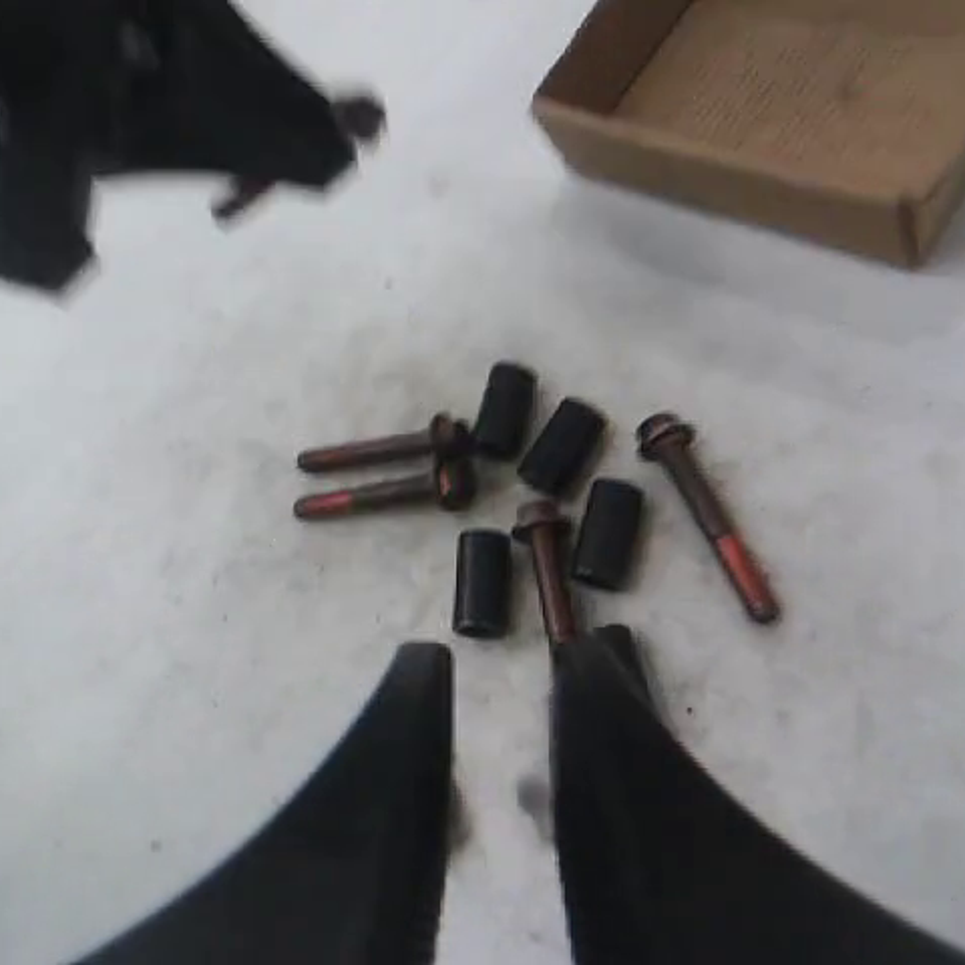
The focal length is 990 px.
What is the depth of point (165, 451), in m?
0.43
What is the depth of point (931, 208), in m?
0.32
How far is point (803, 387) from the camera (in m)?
0.33
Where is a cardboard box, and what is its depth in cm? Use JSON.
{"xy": [833, 121], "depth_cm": 37.4}
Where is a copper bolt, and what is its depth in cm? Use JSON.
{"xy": [668, 437], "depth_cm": 32.4}
